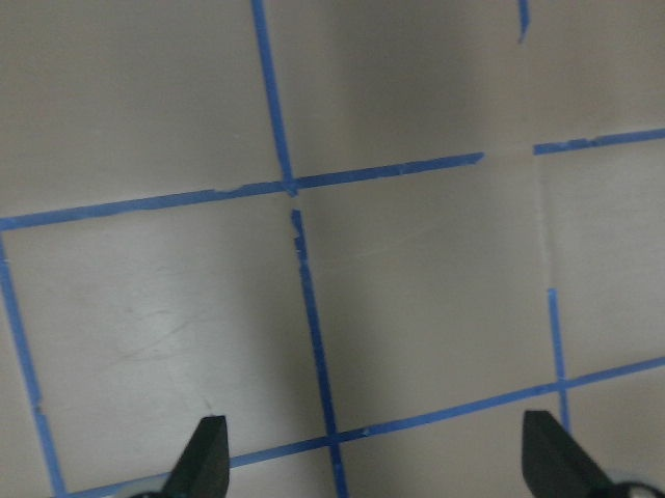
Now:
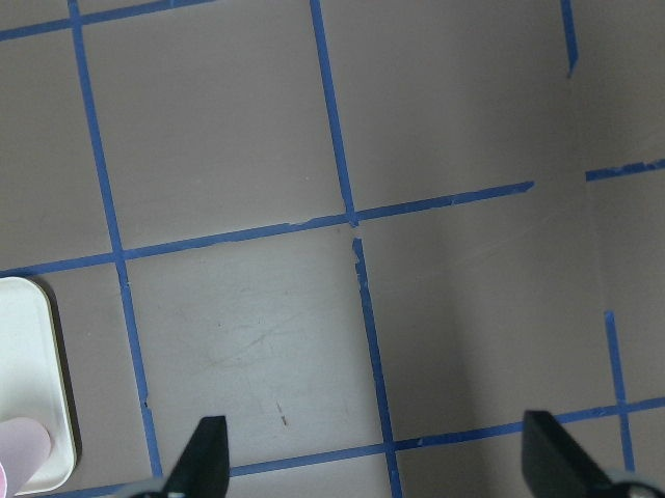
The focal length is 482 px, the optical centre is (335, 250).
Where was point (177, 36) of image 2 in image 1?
out of view
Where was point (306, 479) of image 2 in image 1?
[240, 481]
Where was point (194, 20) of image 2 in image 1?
out of view
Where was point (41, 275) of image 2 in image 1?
out of view
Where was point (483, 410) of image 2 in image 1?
[431, 394]
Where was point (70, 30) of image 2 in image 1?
out of view
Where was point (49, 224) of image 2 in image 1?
out of view
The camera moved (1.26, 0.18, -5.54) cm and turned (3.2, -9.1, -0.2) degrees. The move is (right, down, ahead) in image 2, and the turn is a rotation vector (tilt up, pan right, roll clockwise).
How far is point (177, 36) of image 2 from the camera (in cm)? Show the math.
Same point in image 1: out of view, so can't triangulate
Depth ≈ 48.3 cm
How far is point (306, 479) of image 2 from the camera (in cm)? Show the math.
Same point in image 1: (240, 481)
Lens distortion: small
With the camera's turn undone = (240, 481) rotated by (-3.2, 9.1, 0.2) degrees = (315, 510)
Parallax in y = 510 - 479 = 31 px
Pixels from centre = 510 - 250 = 260 px
Depth = (focal length * move down - pixels from centre * move ahead) / parallax = (482 * 0.18 - 260 * (-5.54)) / 31 = (86.76 - (-1440.4)) / 31 = 1527.16 / 31 = 49.3 cm
